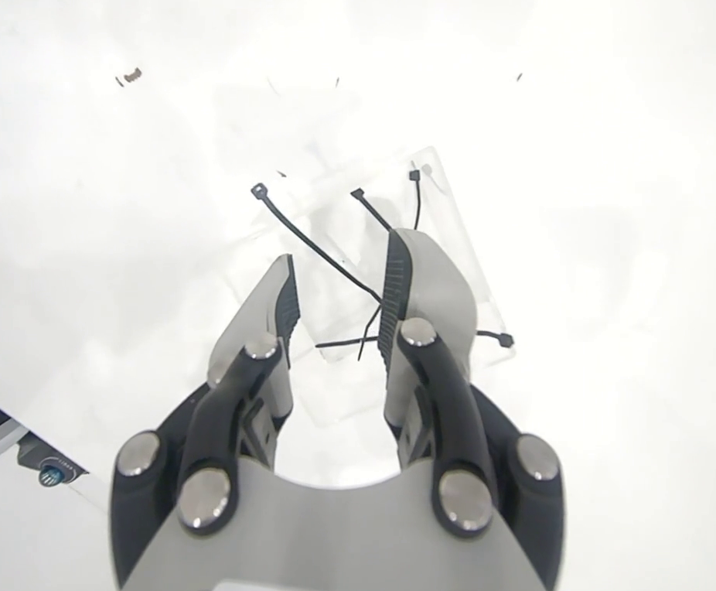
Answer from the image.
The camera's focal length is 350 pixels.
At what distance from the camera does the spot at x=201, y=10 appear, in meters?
It's roughly 0.127 m from the lens.
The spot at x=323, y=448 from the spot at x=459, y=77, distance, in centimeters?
21.7 cm
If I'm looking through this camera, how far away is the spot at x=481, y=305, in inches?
It's about 7.4 in away.
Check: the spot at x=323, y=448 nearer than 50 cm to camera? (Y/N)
Y
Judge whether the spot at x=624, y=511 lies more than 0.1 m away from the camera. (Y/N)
Y
